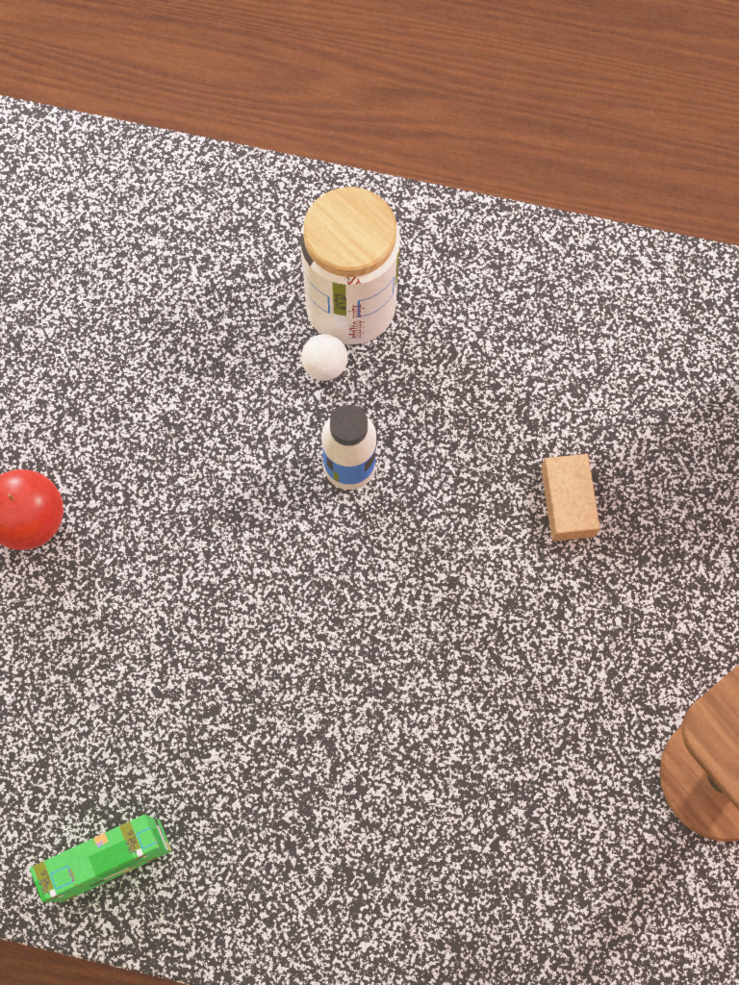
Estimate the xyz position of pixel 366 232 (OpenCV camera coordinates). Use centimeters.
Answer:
(-0.3, -20.4, 100.5)

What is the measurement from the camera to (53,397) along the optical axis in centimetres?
111.3

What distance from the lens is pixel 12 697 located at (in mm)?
1035

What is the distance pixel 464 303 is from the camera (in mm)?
1144

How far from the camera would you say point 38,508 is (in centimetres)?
102.5

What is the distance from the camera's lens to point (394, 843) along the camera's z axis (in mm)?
1004

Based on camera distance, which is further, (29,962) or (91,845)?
(29,962)

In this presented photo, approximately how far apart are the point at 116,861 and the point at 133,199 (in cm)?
59.0

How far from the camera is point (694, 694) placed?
104.1 centimetres

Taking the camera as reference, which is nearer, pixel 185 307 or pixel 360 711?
pixel 360 711

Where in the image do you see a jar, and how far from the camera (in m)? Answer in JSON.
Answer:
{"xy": [350, 265], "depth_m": 0.996}

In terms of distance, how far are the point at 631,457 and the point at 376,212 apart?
1.002 feet

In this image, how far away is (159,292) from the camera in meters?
1.144

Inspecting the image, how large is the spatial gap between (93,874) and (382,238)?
1.723 ft

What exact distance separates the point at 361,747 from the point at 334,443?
24.4cm

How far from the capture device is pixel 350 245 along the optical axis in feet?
3.286

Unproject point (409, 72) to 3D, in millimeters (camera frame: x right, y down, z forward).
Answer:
(63, -659, 2009)

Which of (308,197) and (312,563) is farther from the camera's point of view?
(308,197)

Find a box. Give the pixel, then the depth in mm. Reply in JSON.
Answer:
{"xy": [100, 859], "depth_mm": 925}
